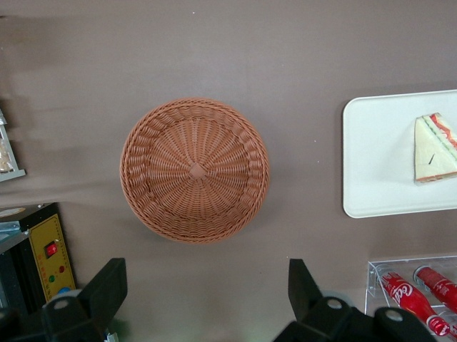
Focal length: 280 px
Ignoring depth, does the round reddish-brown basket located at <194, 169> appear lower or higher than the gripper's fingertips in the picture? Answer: higher
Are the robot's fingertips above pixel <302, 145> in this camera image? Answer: no
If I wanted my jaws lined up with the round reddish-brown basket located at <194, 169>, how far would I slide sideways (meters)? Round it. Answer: 0.06 m left
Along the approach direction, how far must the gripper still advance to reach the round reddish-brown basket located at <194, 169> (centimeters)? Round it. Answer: 43 cm
